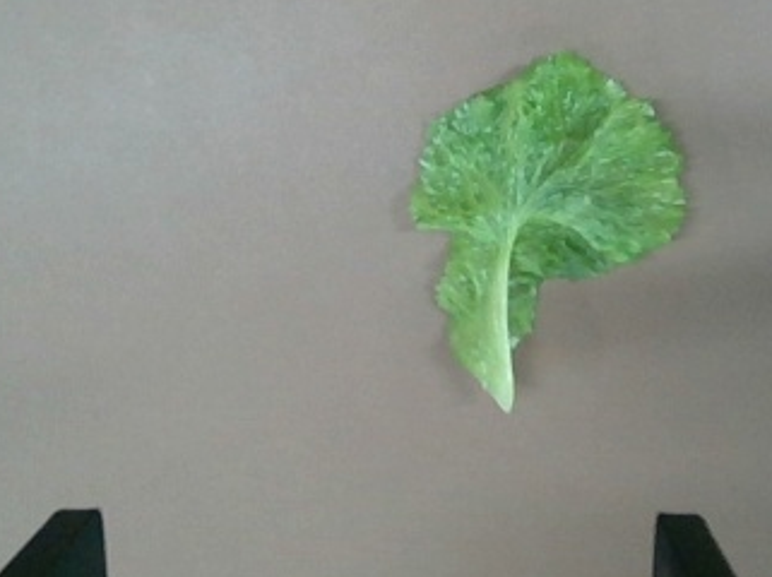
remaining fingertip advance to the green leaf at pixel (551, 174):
295 mm
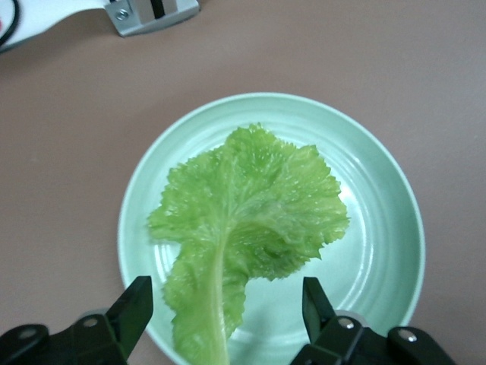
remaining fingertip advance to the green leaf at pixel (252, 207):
36 mm
